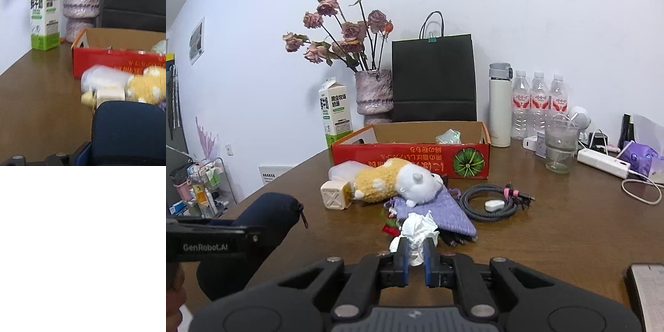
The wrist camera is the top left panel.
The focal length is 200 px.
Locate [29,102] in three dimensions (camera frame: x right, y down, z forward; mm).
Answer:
(-99, 33, 357)

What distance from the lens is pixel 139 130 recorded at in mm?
120

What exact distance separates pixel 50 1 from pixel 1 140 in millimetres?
450

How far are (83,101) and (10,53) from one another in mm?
671

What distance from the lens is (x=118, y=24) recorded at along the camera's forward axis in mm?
644

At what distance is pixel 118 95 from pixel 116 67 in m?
0.13

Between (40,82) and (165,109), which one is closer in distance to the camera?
(165,109)

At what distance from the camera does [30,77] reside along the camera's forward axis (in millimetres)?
451

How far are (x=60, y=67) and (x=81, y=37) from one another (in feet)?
0.32

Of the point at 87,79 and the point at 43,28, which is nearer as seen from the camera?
the point at 87,79

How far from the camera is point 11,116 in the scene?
0.32 meters

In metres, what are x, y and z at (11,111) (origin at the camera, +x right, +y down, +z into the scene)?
(-0.127, 0.047, 0.331)

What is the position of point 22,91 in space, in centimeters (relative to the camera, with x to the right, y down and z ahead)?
(-12.5, 1.5, 39.3)

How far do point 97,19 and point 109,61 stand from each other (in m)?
0.39

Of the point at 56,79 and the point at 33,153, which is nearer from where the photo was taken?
the point at 33,153

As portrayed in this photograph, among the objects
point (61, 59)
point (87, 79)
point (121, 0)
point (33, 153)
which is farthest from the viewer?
point (121, 0)

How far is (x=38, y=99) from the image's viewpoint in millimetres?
363

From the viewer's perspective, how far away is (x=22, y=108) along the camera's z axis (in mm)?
338

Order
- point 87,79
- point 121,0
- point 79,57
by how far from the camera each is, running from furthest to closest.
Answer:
point 121,0 → point 79,57 → point 87,79

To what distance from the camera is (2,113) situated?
1.072ft

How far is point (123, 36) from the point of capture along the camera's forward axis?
59.7 cm

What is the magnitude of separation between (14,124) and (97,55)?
0.21 meters

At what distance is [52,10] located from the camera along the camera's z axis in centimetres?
59.1
